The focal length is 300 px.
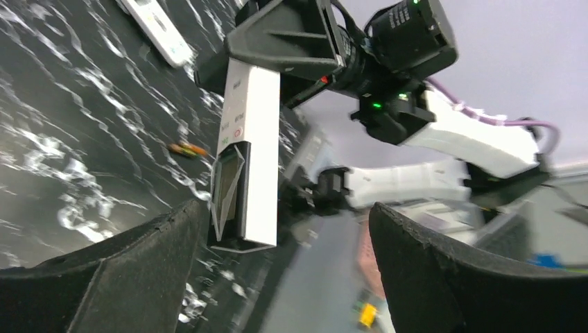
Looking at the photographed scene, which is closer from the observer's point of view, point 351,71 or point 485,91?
point 351,71

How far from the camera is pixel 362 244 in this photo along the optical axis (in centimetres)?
91.9

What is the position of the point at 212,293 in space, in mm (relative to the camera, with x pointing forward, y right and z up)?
(439, -112, -182)

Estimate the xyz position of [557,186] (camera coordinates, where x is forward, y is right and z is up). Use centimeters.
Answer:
(70.6, 64.1, -4.0)

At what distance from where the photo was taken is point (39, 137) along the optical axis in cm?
30.4

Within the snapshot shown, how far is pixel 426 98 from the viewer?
1.130ft

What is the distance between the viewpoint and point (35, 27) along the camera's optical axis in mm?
323

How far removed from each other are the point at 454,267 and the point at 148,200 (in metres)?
0.386

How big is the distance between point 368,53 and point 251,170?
193 millimetres

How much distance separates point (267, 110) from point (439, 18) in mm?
178

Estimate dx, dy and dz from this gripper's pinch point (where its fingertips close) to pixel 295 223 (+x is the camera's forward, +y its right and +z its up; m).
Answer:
(0.500, 0.016, -0.100)

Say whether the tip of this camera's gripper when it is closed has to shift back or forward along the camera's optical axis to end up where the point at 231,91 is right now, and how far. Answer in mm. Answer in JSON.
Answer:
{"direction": "forward", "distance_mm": 33}

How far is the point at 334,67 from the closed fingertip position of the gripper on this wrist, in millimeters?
112

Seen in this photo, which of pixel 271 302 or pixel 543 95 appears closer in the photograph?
pixel 271 302

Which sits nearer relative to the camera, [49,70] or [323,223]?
[49,70]

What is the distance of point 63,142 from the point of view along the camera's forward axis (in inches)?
12.65

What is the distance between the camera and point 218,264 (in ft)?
1.504

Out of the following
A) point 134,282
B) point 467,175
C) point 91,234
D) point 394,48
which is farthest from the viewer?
point 467,175

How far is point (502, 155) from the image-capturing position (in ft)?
1.285

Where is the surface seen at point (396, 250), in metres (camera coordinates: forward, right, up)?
(0.109, 0.039, -0.029)

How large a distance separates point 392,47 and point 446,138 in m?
0.162

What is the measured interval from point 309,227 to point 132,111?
17.80 inches

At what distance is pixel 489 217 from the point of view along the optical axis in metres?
0.706

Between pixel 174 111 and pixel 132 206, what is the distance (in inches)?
6.26

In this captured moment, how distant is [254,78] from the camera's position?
0.177 metres

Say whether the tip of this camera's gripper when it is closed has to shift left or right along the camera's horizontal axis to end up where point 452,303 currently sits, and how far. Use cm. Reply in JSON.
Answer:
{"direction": "right", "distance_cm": 4.2}

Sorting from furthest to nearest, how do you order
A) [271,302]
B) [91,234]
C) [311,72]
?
[271,302] → [91,234] → [311,72]
